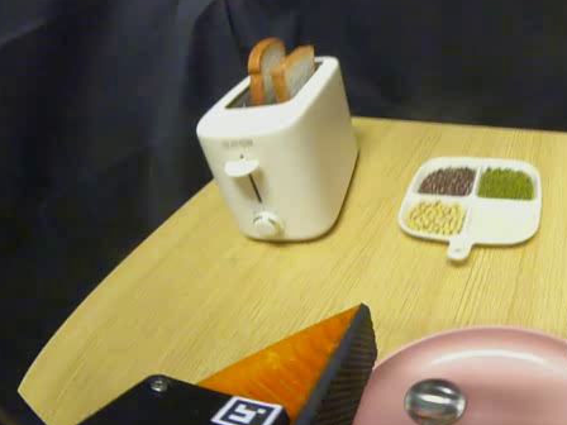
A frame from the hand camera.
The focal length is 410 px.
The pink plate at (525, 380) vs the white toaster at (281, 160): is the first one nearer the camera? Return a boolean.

true

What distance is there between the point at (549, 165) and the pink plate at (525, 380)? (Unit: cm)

approx. 35.2 centimetres

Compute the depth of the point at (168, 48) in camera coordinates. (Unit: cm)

approx. 81.3 centimetres

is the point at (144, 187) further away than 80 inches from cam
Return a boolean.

false

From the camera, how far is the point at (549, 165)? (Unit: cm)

approx. 46.0 centimetres

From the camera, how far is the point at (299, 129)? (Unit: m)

approx. 0.397 metres

